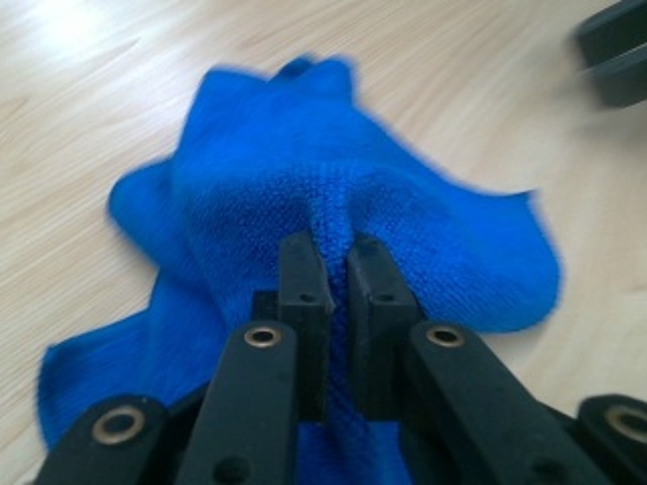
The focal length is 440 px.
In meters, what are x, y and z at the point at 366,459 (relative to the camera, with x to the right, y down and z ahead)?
(0.009, 0.048, 0.097)

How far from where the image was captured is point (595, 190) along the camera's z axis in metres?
0.204

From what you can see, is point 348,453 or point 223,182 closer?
point 348,453

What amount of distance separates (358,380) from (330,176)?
57 millimetres

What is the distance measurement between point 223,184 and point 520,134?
0.163 metres

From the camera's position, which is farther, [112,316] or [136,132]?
[136,132]

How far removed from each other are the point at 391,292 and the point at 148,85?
0.204m

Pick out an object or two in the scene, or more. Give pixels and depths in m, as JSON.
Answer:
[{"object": "blue cloth", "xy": [310, 182], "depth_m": 0.118}]

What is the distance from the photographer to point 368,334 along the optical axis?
0.079 meters

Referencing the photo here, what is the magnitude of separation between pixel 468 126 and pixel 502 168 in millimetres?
31

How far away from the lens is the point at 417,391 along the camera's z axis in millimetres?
69

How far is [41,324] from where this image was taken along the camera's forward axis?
148 mm

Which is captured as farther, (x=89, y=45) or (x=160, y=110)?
(x=89, y=45)

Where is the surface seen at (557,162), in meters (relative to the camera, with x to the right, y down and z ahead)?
(0.108, -0.037, 0.214)

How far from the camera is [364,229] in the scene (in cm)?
12.5

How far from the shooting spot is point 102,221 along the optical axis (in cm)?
17.5

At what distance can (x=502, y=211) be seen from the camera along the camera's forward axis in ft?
0.603

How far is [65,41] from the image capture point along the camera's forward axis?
24.8cm
